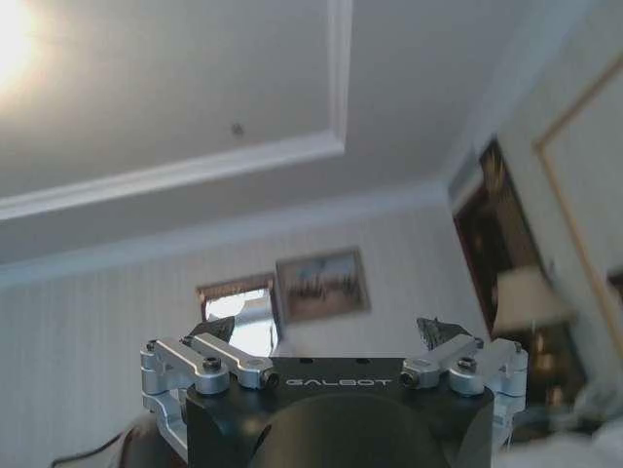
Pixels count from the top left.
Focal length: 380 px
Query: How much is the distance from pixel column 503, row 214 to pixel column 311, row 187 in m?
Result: 1.56 metres.
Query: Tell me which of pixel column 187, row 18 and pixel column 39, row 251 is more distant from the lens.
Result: Pixel column 39, row 251.
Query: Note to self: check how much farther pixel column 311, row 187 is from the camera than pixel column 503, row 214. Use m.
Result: 0.75 metres.
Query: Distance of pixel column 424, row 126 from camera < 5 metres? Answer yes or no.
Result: Yes.
